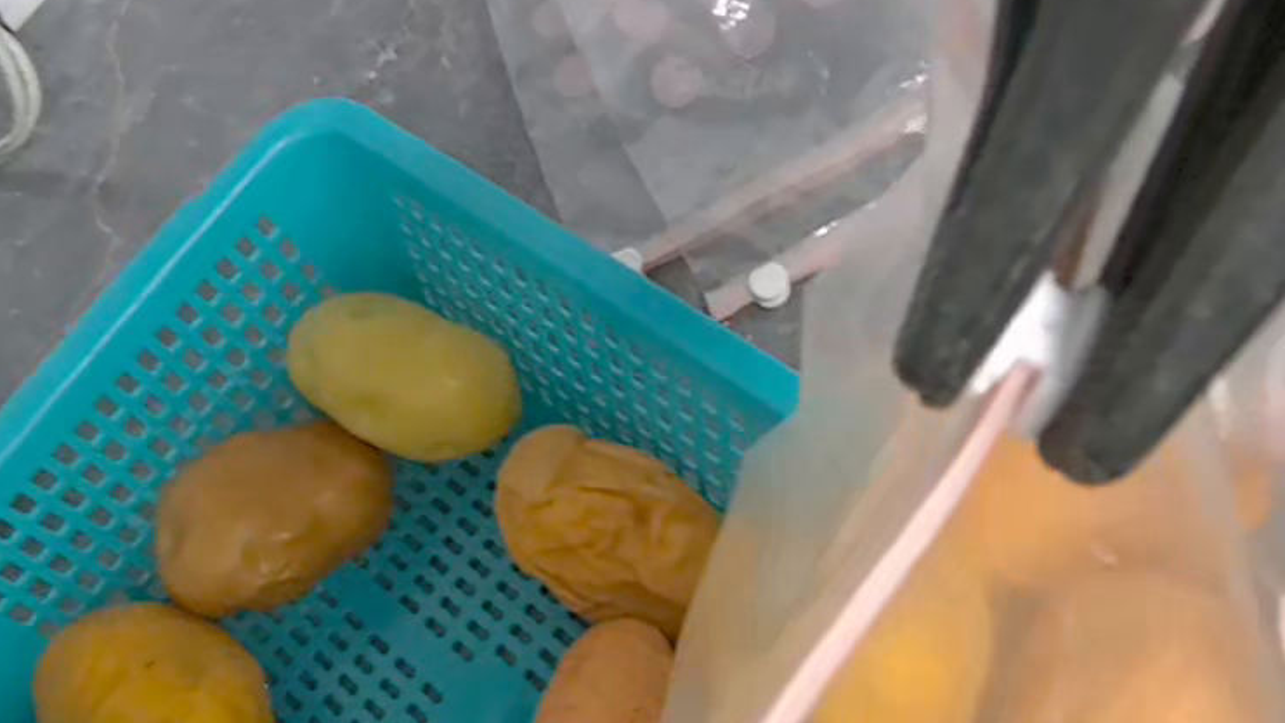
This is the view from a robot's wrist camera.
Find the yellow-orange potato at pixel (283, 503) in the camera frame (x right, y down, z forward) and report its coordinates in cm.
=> [-12.9, 4.5, 42.6]
